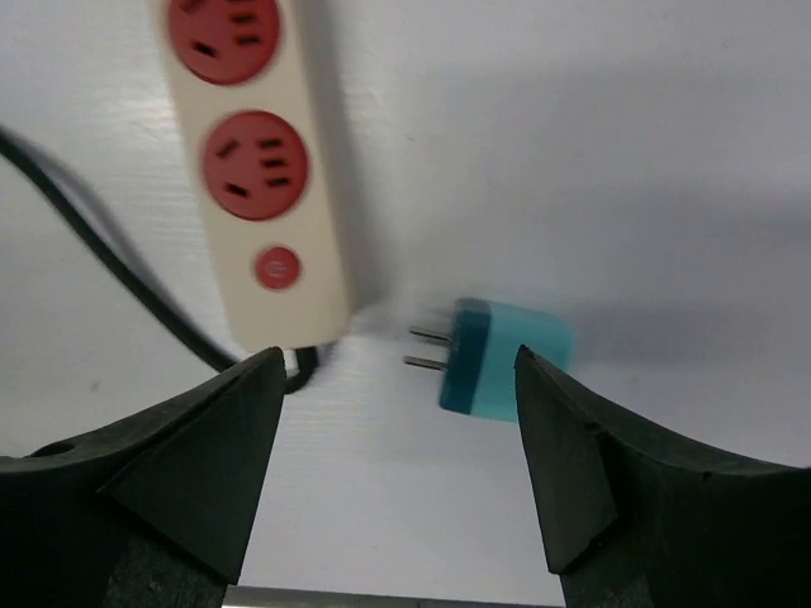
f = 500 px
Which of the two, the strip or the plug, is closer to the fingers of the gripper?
plug
